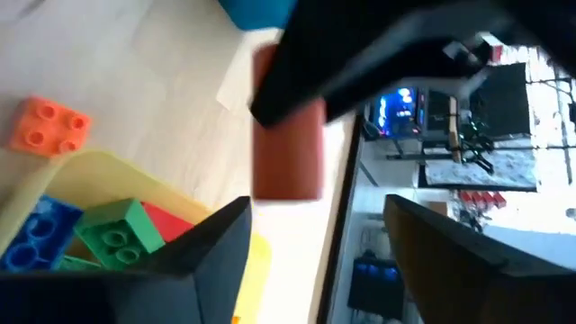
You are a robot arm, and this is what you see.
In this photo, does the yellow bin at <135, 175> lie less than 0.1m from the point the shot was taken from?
No.
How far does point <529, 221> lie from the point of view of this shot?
~3.53m.
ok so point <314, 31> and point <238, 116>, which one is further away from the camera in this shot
Point <238, 116>.
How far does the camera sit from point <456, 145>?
~3.04m.
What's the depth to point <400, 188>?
~4.31m.
